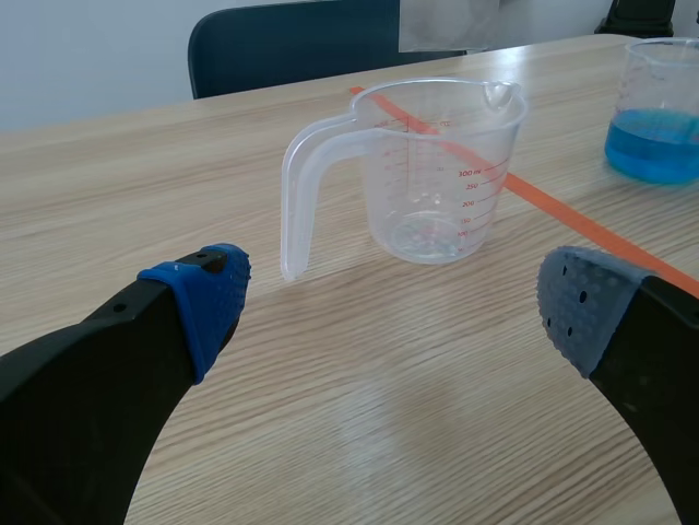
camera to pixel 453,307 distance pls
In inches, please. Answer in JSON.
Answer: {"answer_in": 9.2}
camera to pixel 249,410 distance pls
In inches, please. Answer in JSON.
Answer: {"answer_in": 7.5}
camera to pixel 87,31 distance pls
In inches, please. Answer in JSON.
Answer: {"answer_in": 37.4}
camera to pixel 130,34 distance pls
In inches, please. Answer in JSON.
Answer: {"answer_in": 39.8}
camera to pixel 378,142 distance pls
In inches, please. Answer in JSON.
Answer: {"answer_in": 8.2}
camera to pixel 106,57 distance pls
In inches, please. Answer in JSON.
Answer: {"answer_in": 39.3}
